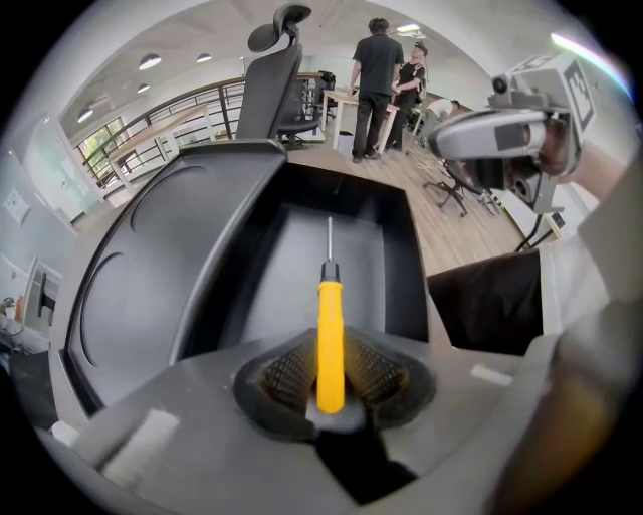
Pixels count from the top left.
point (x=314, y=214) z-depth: 169 millimetres
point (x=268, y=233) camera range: 149 millimetres
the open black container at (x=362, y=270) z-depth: 145 millimetres
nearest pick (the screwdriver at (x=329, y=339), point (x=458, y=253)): The screwdriver at (x=329, y=339)
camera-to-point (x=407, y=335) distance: 89 millimetres
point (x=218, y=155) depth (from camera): 116 millimetres
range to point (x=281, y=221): 158 millimetres
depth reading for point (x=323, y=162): 247 millimetres
